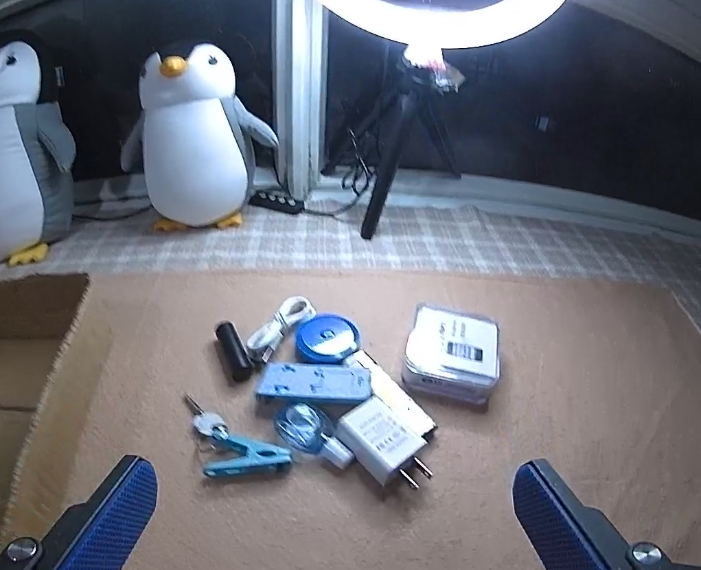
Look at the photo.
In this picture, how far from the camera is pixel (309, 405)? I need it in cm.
Approx. 28 centimeters.
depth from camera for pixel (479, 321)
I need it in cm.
Approx. 34 centimeters.
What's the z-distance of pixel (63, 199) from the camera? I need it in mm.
Approx. 442 millimeters.
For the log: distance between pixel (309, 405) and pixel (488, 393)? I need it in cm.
Approx. 13 centimeters.
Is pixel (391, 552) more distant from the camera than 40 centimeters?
No.
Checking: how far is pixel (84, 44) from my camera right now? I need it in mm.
Approx. 415 millimeters.
